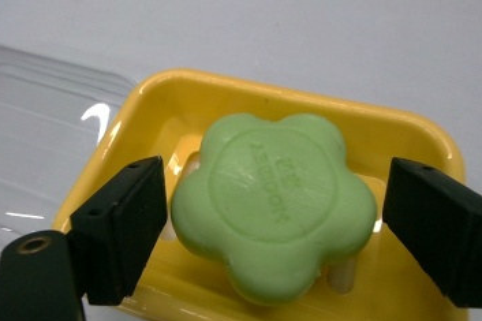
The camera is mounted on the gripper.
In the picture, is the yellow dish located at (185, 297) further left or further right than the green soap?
left
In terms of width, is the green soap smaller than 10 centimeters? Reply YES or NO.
YES
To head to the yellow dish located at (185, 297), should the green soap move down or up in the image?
down
